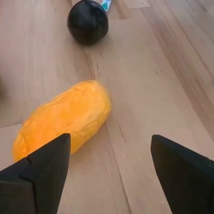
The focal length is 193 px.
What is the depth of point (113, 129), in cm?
21.8
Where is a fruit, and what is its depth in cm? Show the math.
Location: (63, 121)
Opposite edges: (12, 157), (109, 96)
Apparent span = √((109 − 12)² + (157 − 96)²) = 115 px
Real span ≈ 10.6 cm
Distance from the camera = focal length × real span / apparent span = 193 × 10.6 / 115 = 17.8 cm
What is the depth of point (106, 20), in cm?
26.7
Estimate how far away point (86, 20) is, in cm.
25.0
